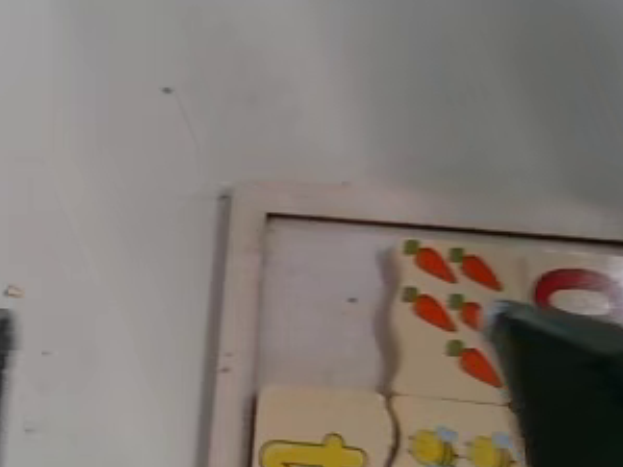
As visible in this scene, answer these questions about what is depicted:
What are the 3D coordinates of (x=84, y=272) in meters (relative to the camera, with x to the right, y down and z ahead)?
(-0.051, 0.009, 0.180)

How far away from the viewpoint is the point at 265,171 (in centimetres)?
19.6

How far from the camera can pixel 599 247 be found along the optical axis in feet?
0.65

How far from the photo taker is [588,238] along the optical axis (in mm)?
198

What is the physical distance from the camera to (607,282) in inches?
7.58

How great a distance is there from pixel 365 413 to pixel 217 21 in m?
0.11

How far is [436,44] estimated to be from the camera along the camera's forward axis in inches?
8.56

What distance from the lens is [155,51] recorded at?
20.6cm

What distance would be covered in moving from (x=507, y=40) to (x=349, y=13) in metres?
0.04

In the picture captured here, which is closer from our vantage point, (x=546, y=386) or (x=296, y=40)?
(x=546, y=386)

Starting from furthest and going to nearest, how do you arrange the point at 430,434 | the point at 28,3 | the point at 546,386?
the point at 28,3
the point at 430,434
the point at 546,386

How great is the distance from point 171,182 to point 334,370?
0.189ft

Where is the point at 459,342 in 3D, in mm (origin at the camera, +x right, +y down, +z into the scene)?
(31, 23, 183)

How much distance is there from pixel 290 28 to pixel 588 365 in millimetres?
148

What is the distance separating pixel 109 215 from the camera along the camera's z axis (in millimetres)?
186

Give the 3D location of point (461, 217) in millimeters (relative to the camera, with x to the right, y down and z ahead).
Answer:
(34, -4, 196)

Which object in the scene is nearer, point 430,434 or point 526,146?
point 430,434

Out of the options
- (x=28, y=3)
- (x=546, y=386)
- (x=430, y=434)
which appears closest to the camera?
(x=546, y=386)

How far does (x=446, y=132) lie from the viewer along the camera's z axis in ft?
0.68

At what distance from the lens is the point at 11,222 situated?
0.598 feet

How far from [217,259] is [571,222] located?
0.269 ft

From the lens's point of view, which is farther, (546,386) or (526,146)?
(526,146)

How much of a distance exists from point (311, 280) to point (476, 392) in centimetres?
4.2
